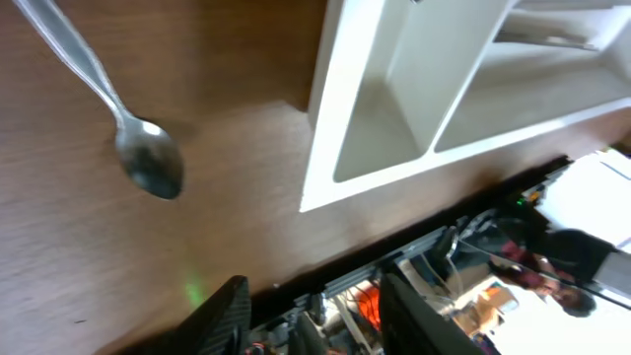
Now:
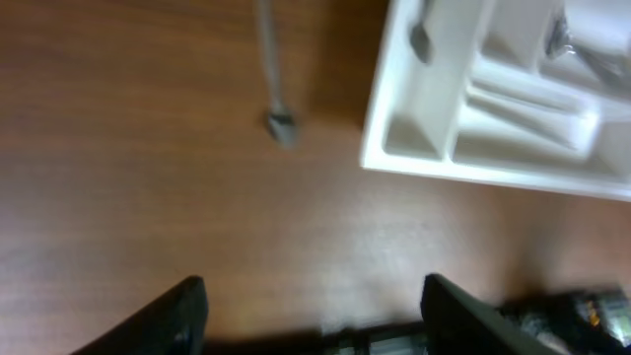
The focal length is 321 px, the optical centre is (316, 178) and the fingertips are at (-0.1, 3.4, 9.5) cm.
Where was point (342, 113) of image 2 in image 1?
[264, 99]
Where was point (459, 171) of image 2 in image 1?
[440, 158]
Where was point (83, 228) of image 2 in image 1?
out of view
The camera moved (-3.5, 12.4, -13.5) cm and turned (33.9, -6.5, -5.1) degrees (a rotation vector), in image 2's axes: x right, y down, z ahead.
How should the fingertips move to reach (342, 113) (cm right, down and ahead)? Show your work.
Match in image 1: (264, 99)
Lens distortion: small
With the camera's turn undone = (264, 99) rotated by (-33.9, 6.5, 5.1) degrees = (299, 292)
Disparity in y = 292 - 113 = 179 px
Pixels from centre = 292 - 178 = 114 px
Depth = (focal length · move down - pixels from centre · move ahead) / disparity = (321 · 12.4 - 114 · (-13.5)) / 179 = (3980.4 - (-1539)) / 179 = 5519.4 / 179 = 30.8 cm
Right of the camera = (x - centre x) · depth / focal length = (342 - 316) · 30.8 / 321 = 2.5 cm
Down from the camera = (y - centre y) · depth / focal length = (113 - 178) · 30.8 / 321 = -6.2 cm
Offset = (right, down, depth) - fingertips = (2.5, -6.2, 30.8) - (-0.1, 3.4, 9.5) = (2.6, -9.6, 21.3) cm
If I closed now, would that point be between the fingertips? no
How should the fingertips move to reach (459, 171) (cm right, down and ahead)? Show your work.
Match in image 1: (440, 158)
Lens distortion: small
With the camera's turn undone = (440, 158) rotated by (-33.9, 6.5, 5.1) degrees = (503, 388)
Disparity in y = 388 - 171 = 217 px
Pixels from centre = 388 - 178 = 210 px
Depth = (focal length · move down - pixels from centre · move ahead) / disparity = (321 · 12.4 - 210 · (-13.5)) / 217 = (3980.4 - (-2835)) / 217 = 6815.4 / 217 = 31.4 cm
Right of the camera = (x - centre x) · depth / focal length = (459 - 316) · 31.4 / 321 = 14.0 cm
Down from the camera = (y - centre y) · depth / focal length = (171 - 178) · 31.4 / 321 = -0.7 cm
Offset = (right, down, depth) - fingertips = (14.0, -0.7, 31.4) - (-0.1, 3.4, 9.5) = (14.1, -4.1, 21.9) cm
If I closed now, would that point be between the fingertips? no
